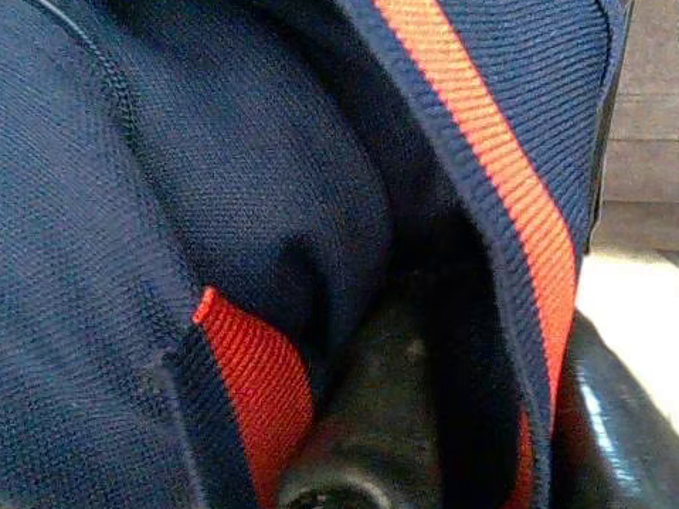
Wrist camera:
Under 5 in from the camera, the spot at [311, 183]? Write 1 for yes and 0 for no.
Answer:
1
Please tell me the depth of the spot at [581, 404] as seen from the camera. [inches]
Answer:
2.4 in.
What depth would a depth sensor at the camera report for the spot at [427, 274], in inches?
Answer:
3.4 in.
depth of the spot at [562, 234]
[inches]
Answer:
2.5 in.
Determine whether the spot at [58, 132] is positioned at a distance of less than 1.4 in from the camera. Write 1 for yes and 0 for no.
Answer:
0
